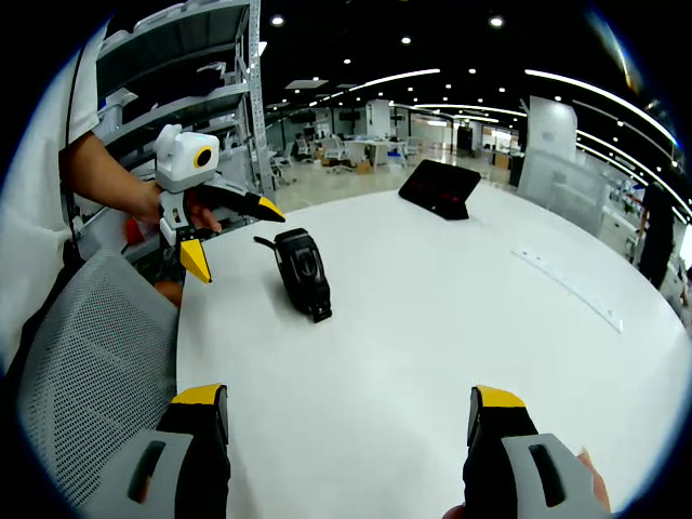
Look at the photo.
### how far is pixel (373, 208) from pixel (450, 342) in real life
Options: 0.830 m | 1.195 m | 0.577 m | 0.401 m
0.401 m

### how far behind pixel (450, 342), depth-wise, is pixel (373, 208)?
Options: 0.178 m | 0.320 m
0.320 m

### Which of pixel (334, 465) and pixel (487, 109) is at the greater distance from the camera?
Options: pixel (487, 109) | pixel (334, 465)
pixel (487, 109)

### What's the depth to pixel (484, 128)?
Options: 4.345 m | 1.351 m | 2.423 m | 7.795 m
4.345 m

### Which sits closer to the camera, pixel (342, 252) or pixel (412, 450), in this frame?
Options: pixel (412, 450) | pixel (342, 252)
pixel (412, 450)

